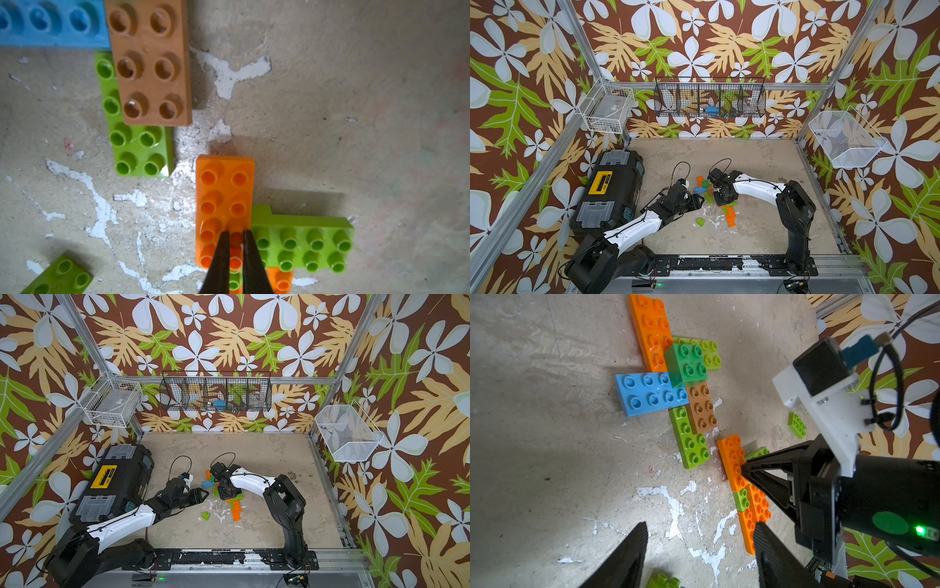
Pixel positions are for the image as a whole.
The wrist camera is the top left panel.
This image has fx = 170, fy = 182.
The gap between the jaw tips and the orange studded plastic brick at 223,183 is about 3.4 centimeters.
